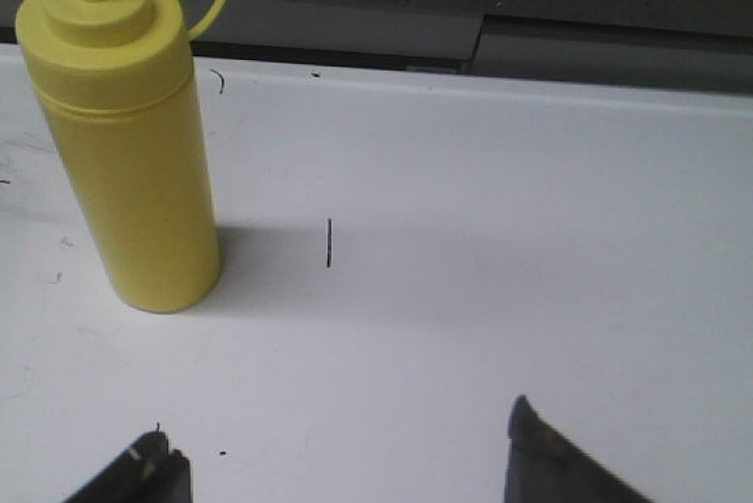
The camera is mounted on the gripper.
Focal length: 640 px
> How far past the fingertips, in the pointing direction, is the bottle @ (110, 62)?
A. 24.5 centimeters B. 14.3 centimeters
B
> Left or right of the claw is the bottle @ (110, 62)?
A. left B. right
A
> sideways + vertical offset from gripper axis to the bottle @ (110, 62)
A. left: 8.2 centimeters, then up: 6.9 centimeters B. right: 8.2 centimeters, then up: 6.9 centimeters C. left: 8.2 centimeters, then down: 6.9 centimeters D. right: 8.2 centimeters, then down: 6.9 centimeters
A
